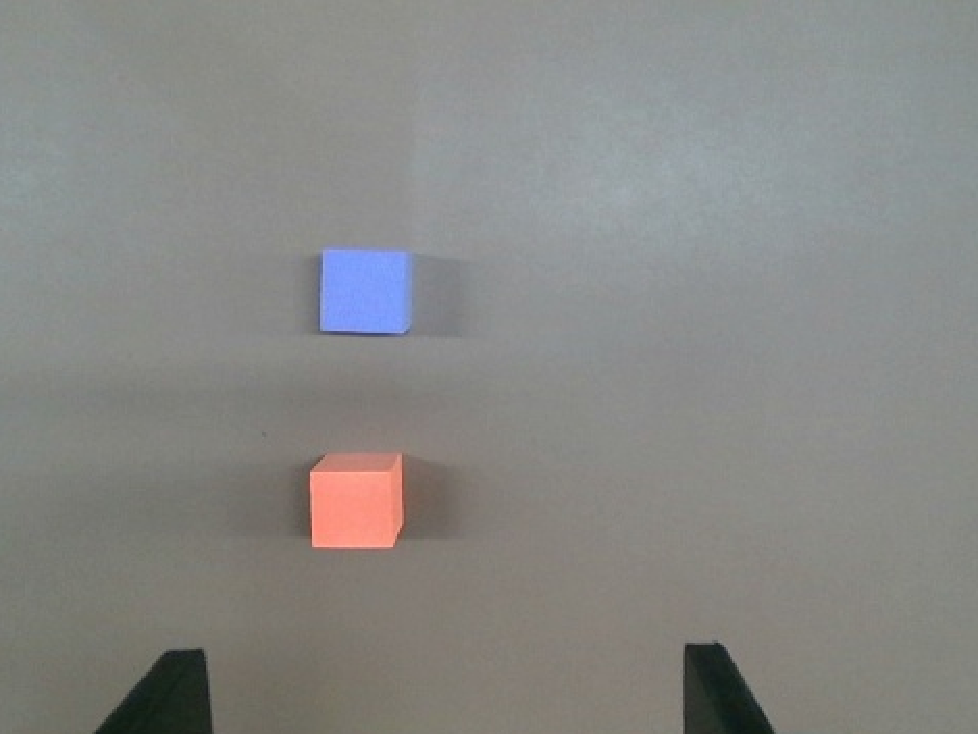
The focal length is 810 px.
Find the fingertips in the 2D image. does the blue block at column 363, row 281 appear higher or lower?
Higher.
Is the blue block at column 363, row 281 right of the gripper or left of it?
Left.
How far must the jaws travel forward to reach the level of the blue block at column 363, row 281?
43.5 centimeters.
